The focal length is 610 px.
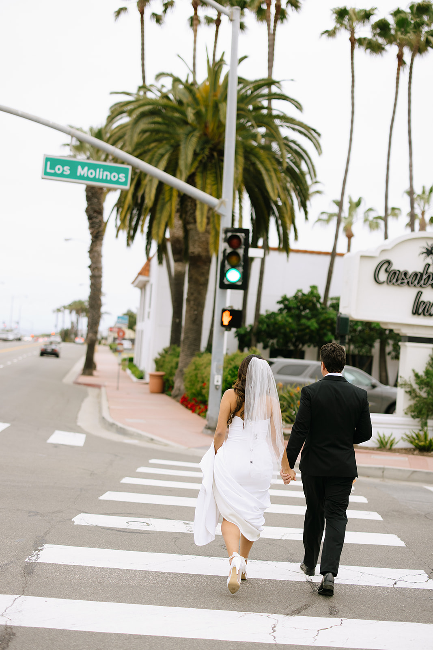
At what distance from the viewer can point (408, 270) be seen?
1371 cm

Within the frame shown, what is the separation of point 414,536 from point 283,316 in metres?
18.8

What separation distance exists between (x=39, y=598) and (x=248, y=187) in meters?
16.5

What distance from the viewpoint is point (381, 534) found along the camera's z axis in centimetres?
677

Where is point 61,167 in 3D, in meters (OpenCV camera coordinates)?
(-2.96, -3.00, 11.60)

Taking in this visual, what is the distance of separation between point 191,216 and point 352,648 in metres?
16.5

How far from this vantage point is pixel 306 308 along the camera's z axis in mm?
25906

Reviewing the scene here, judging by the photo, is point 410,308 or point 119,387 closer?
point 410,308

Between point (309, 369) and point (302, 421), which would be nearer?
point (302, 421)

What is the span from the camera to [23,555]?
509cm

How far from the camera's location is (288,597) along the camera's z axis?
4.56 m

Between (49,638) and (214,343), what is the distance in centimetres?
992

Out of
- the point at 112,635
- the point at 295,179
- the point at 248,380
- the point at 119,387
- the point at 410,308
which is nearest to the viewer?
the point at 112,635

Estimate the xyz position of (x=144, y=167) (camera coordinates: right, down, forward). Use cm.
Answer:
(-138, -301, 1162)

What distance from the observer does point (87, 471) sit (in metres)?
9.09

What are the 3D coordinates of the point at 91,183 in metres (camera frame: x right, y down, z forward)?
(-2.41, -2.71, 11.63)

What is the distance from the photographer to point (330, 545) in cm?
466

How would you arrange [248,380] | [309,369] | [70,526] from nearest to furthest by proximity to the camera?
[248,380] < [70,526] < [309,369]

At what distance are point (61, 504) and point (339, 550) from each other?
359 centimetres

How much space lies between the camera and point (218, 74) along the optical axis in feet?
57.3

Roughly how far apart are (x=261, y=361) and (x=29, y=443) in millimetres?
7771

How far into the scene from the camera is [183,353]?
2081cm

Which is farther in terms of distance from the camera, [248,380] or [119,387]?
[119,387]
